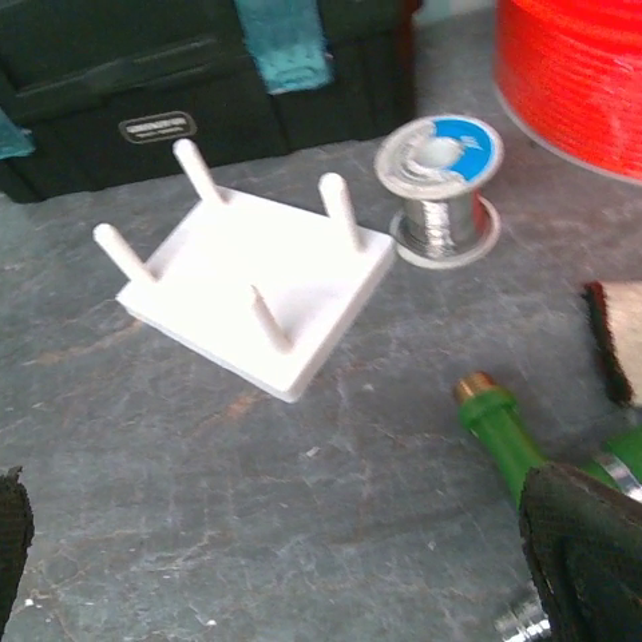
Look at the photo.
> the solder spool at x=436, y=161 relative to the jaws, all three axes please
Looks like 0.092 metres to the right, 0.023 metres up and 0.217 metres forward.
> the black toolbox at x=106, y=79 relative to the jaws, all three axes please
Looks like 0.109 metres to the left, 0.059 metres up and 0.315 metres forward.
